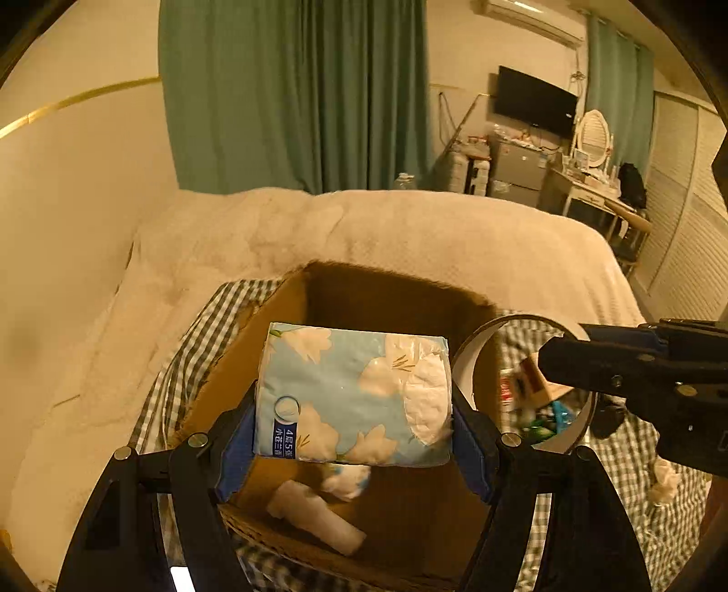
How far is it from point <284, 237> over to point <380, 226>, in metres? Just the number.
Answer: 0.194
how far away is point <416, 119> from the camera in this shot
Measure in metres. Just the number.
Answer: 1.706
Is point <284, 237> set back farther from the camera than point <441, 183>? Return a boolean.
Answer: false
